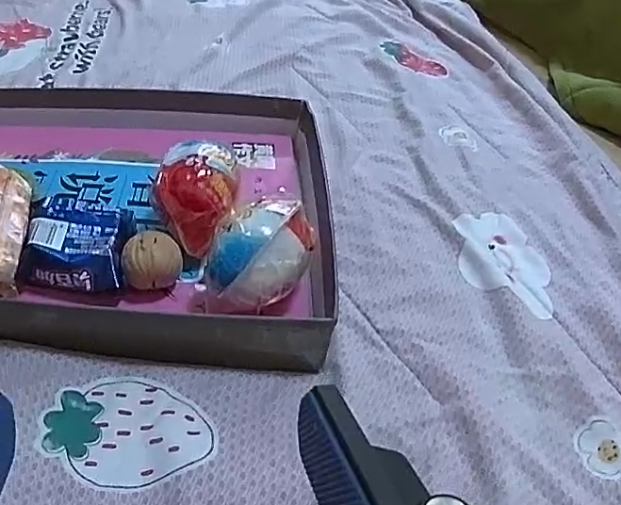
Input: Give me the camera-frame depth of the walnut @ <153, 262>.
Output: 0.287 meters
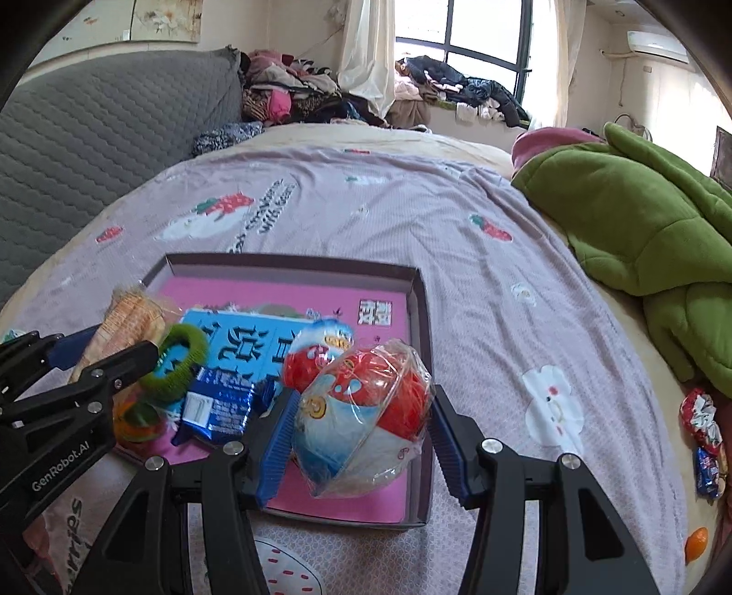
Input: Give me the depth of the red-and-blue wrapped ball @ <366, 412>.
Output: 0.091 meters
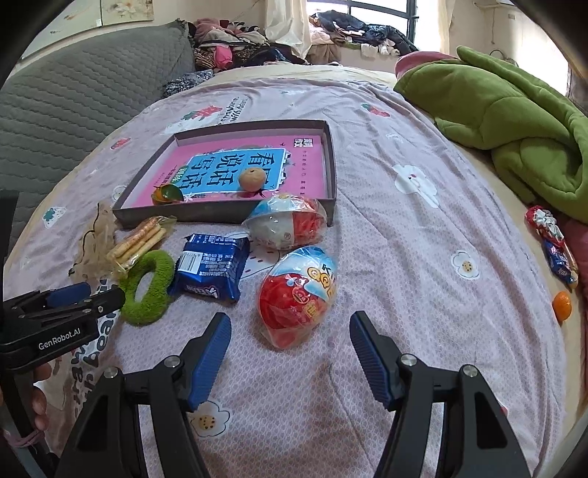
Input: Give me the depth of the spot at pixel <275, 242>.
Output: 0.188 meters
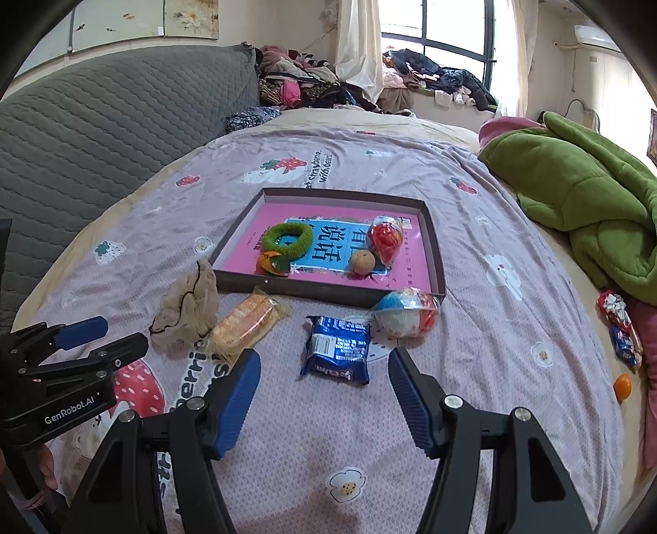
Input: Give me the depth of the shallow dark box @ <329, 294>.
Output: 0.285 meters
